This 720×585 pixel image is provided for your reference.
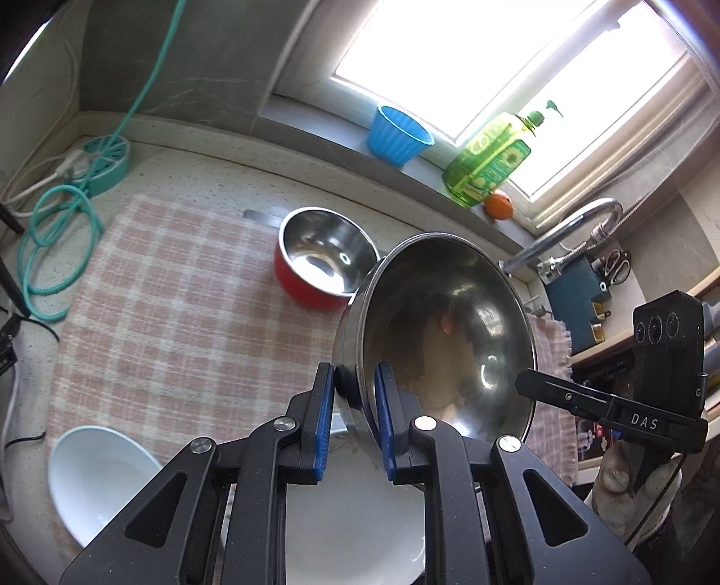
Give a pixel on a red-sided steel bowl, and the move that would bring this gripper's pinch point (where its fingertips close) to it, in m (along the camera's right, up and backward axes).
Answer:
(322, 261), offset (-0.036, 0.077, -0.179)

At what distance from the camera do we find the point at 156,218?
240 millimetres

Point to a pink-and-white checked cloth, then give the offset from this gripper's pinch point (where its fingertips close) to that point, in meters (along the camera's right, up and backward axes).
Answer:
(179, 288), offset (-0.167, 0.045, -0.096)

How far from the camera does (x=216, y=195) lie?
331 millimetres

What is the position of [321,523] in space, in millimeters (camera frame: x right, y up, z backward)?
(-29, -193, -179)

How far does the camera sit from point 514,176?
614 millimetres

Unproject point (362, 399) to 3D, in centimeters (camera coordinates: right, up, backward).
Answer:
(0.3, -3.7, -9.6)

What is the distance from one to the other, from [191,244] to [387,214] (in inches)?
13.80

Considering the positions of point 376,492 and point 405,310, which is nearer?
point 405,310

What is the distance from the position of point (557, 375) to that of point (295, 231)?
2.203 feet

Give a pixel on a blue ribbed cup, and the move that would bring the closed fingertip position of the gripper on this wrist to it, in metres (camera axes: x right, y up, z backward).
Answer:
[398,134], offset (0.068, 0.286, -0.236)

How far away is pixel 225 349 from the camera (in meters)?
0.226

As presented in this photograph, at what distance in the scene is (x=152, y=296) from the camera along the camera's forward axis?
0.684 ft

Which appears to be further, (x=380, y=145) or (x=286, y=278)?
(x=380, y=145)

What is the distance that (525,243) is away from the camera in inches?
24.27

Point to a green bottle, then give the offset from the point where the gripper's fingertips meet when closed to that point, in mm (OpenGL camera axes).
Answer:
[490, 162], offset (241, 277, -275)

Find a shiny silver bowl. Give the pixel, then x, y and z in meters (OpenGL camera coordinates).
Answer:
[441, 333], at (0.056, -0.022, -0.173)

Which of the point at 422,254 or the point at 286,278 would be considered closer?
the point at 422,254

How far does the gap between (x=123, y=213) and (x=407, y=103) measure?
51.3 cm

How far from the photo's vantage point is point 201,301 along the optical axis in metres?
0.234

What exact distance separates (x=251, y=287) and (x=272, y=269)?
34 millimetres

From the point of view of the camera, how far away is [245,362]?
23.1cm
